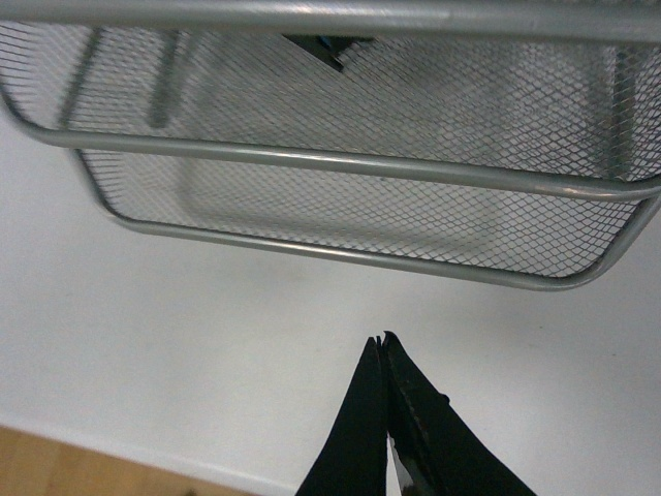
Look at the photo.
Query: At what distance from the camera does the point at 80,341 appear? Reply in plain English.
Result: Roughly 24.3 cm from the viewpoint.
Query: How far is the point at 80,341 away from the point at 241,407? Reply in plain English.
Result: It's about 10.9 cm.
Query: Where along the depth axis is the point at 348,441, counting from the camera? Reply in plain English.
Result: I'd say 6.8 cm.
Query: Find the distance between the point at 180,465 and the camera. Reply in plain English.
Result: About 21.6 cm.
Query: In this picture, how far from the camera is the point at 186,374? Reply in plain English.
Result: Roughly 22.7 cm from the viewpoint.
